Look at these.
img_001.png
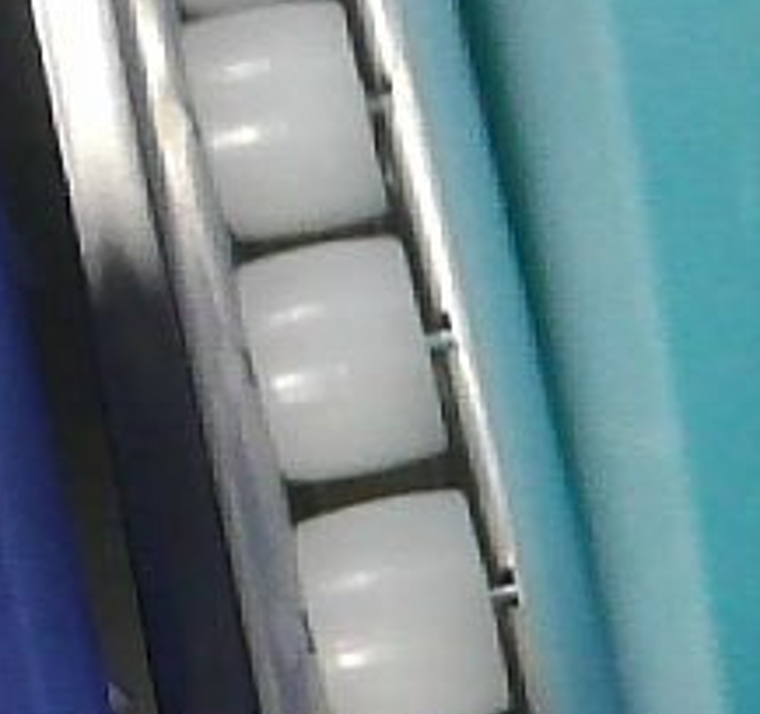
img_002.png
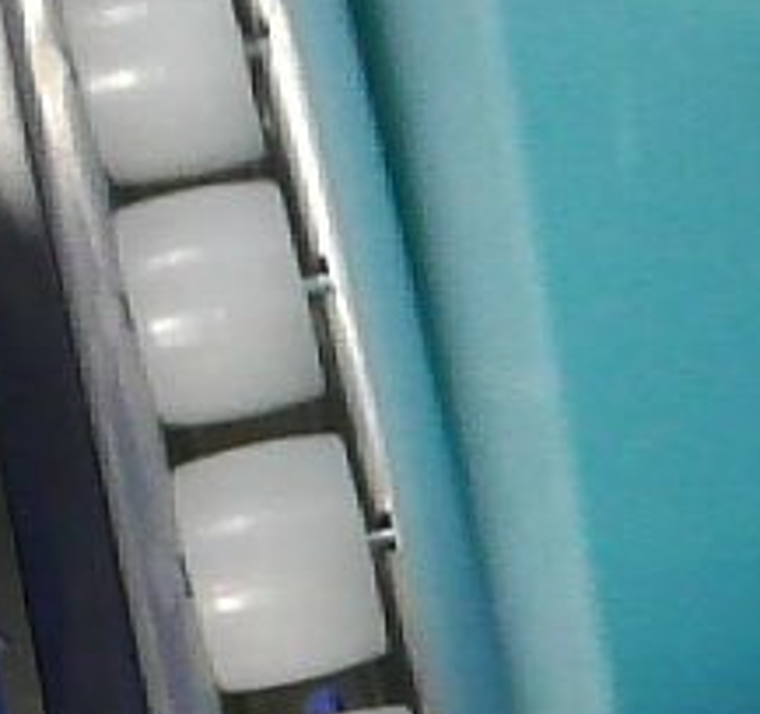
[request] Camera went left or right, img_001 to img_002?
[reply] Right.
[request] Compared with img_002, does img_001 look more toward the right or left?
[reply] Left.
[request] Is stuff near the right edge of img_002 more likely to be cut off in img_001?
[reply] Yes.
